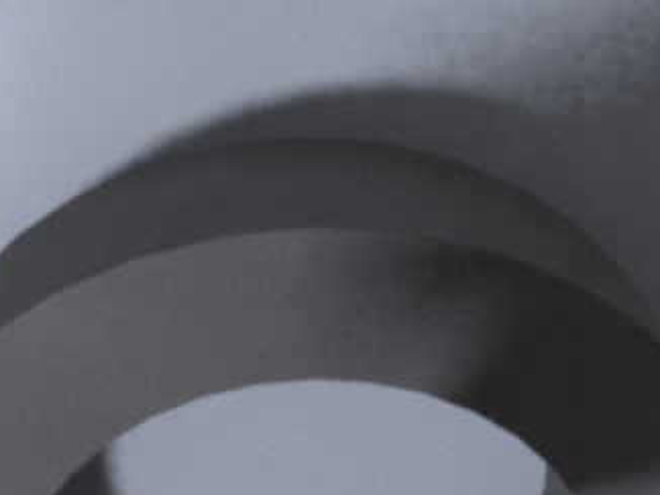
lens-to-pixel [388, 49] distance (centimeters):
13.3
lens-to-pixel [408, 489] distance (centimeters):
16.8
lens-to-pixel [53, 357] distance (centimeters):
12.2
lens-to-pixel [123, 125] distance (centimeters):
13.4
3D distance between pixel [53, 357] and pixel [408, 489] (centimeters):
6.8
